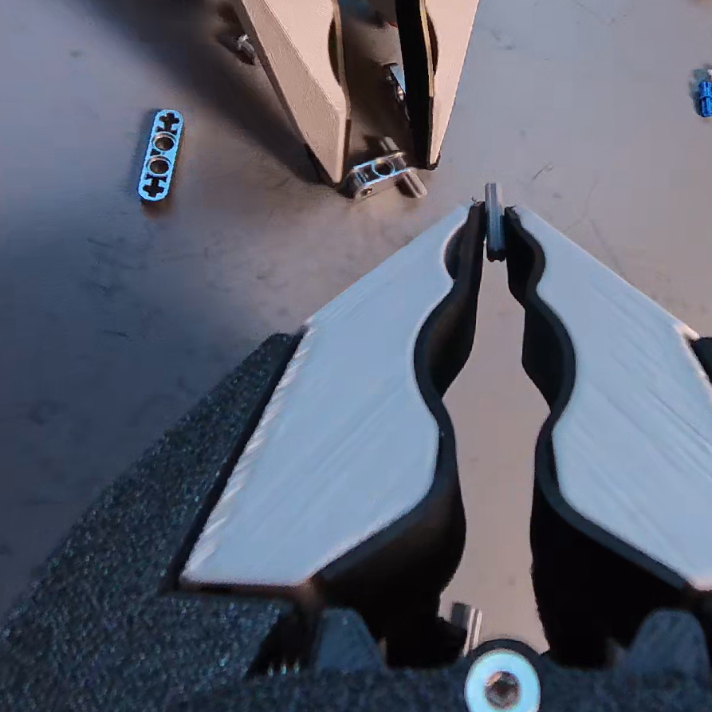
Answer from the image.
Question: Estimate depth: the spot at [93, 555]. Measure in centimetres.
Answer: That's 7.7 cm.

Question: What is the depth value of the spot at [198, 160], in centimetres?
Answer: Roughly 20.1 cm.

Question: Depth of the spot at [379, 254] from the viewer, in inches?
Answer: It's about 7.8 in away.

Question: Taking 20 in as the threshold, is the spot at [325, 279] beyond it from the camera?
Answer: no

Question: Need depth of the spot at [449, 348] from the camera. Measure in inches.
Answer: Roughly 4.0 in from the viewpoint.

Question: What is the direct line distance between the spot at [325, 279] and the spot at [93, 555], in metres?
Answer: ~0.127 m

